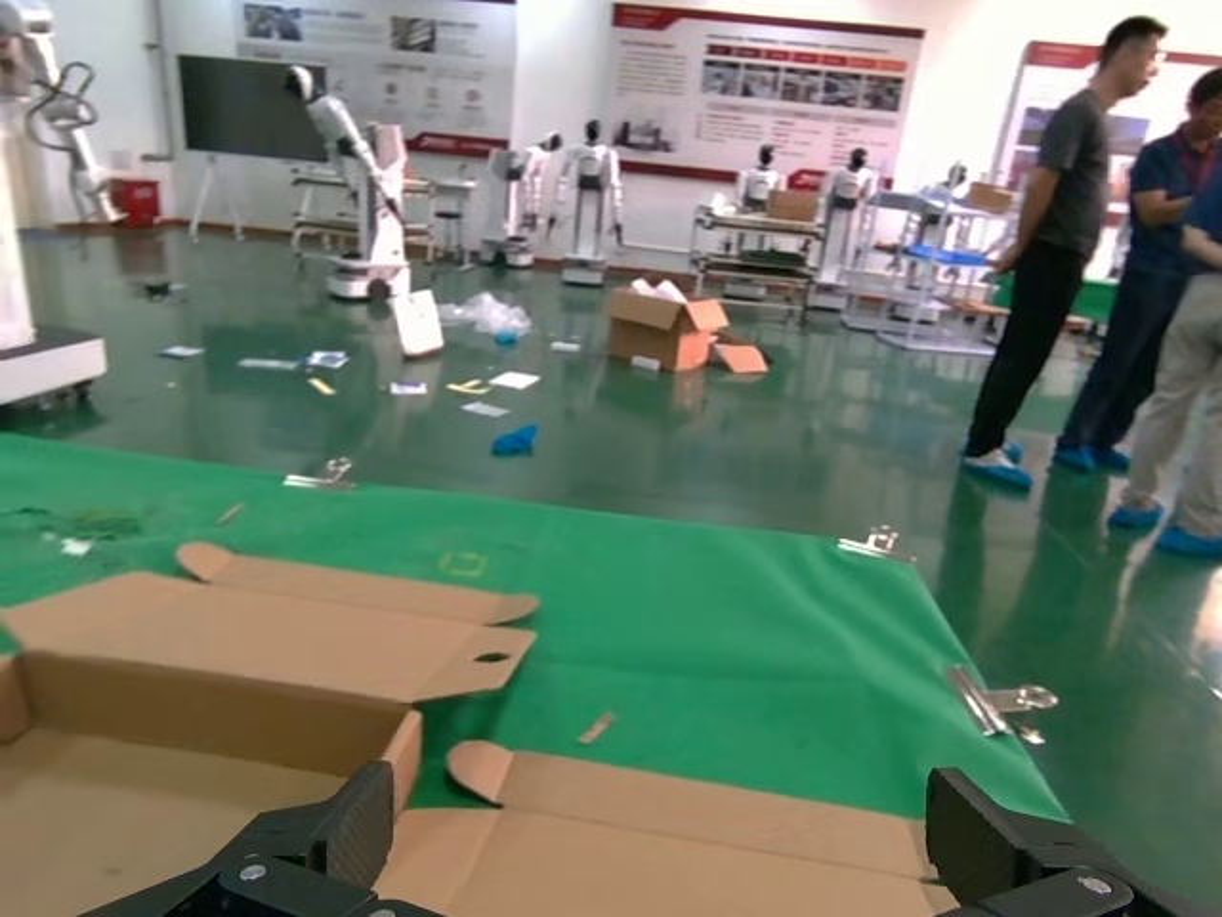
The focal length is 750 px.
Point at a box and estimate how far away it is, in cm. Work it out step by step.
Position in the image: (669, 333)
Opposite edges: (612, 324), (711, 337)
Size in pixels = sqrt((711 - 612)**2 + (337 - 324)**2) = 100 px
True size ~ 59.9 cm
Distance = focal length * true size / size in pixels = 750 * 59.9 / 100 = 449.2 cm
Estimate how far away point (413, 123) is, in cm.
624.6
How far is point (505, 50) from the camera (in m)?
6.01
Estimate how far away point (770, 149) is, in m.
5.93
